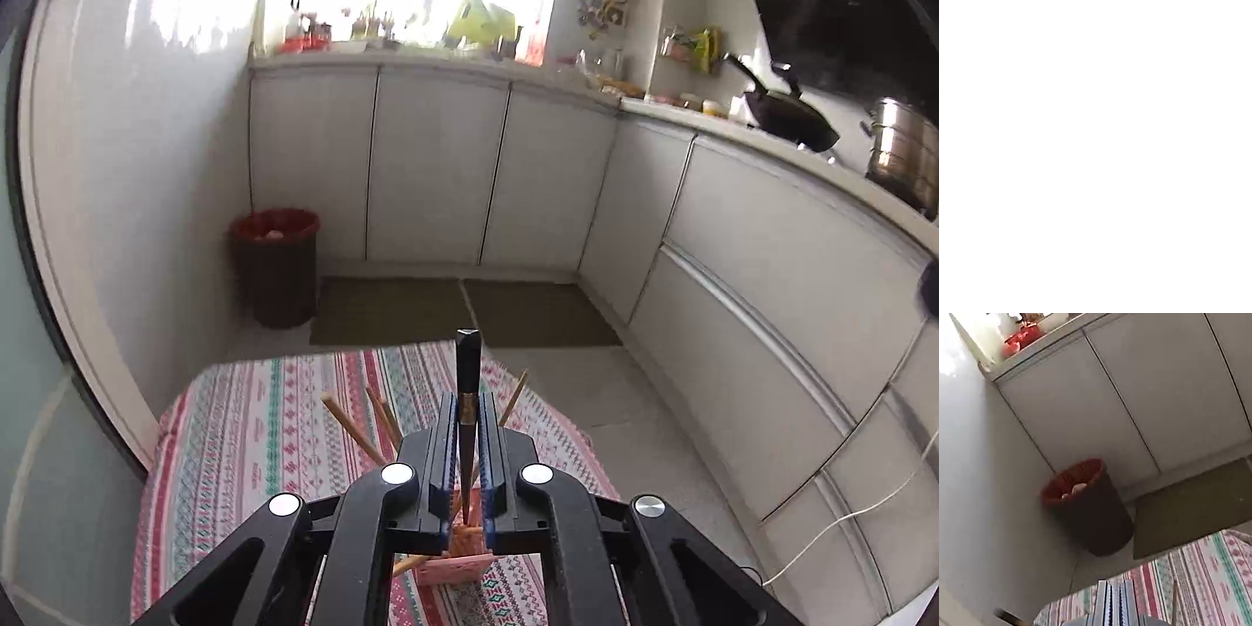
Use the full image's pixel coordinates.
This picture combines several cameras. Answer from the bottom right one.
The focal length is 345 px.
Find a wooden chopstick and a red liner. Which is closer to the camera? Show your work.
Wooden chopstick: at (1174, 606), depth ≈ 61.9 cm
Red liner: at (1057, 487), depth ≈ 132.5 cm
Comparison: 61.9 < 132.5
Answer: wooden chopstick
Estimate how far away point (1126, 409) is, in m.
1.25
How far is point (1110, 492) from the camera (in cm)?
122.8
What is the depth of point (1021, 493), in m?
1.18
